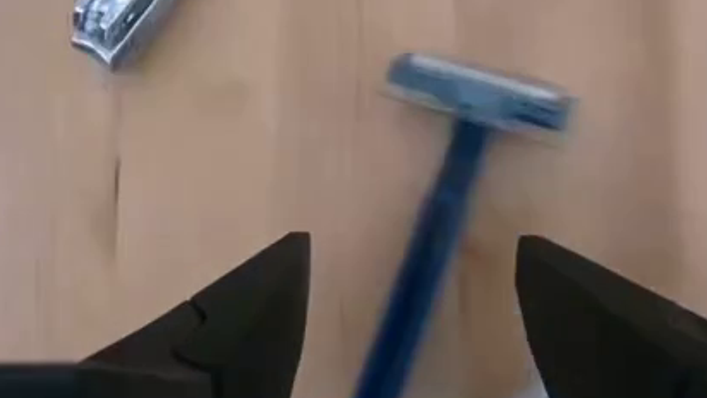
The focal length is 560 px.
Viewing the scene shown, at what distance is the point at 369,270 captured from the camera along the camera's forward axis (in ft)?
0.458

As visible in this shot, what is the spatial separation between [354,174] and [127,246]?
0.066 m

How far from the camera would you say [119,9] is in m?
0.142

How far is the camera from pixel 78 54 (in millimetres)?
160

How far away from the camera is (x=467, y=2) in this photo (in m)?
0.136

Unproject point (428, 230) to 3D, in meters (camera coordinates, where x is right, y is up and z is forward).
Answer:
(0.018, -0.007, 0.132)

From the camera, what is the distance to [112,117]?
0.157 m

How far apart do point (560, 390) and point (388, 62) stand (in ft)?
0.283

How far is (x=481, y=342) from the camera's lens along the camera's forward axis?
13.4 cm

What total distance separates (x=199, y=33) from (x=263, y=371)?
10.5 centimetres

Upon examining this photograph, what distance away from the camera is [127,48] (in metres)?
0.147

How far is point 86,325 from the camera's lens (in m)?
0.157

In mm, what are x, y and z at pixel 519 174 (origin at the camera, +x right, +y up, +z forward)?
(40, 6, 132)

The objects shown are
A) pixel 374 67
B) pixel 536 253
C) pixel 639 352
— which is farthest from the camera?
pixel 374 67

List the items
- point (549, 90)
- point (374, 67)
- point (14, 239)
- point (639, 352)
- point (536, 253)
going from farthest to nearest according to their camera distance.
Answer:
1. point (14, 239)
2. point (374, 67)
3. point (549, 90)
4. point (536, 253)
5. point (639, 352)

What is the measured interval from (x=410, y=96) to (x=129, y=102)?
0.267ft

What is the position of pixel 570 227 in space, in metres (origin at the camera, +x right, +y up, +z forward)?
(0.051, -0.007, 0.130)

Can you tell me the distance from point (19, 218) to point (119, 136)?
0.039m

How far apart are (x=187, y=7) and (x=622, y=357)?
13.6cm

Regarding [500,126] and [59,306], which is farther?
[59,306]

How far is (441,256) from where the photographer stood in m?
0.131

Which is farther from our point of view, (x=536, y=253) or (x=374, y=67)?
(x=374, y=67)

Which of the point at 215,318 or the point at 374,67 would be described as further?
the point at 374,67
